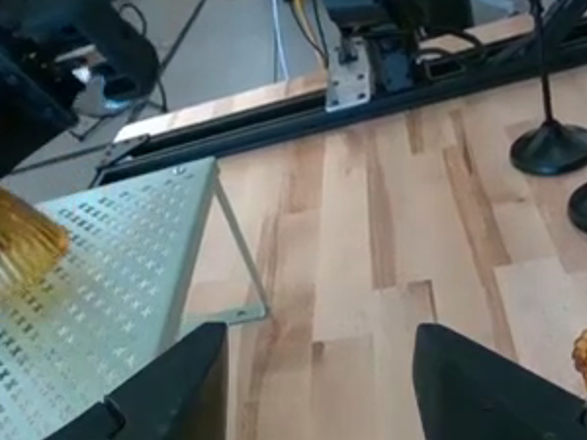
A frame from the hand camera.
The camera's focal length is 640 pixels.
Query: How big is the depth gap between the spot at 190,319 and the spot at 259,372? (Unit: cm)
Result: 7.2
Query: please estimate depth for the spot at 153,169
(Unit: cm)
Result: 75.7
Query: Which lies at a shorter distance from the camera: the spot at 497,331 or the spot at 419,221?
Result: spot at 497,331
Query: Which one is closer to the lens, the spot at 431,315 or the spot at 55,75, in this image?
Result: spot at 55,75
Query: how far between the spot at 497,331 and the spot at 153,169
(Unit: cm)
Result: 47.9
